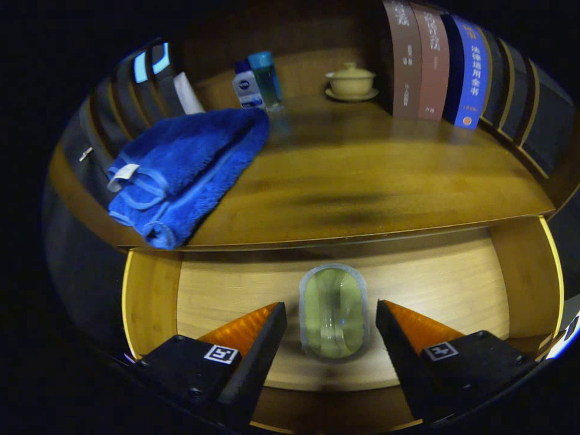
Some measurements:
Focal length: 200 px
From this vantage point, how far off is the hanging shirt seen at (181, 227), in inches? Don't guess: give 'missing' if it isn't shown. missing
At which pixel can you see the drawer, and how far away, in inches? Don't guess: give 'missing' if it isn't shown. (460, 284), 5.9 inches
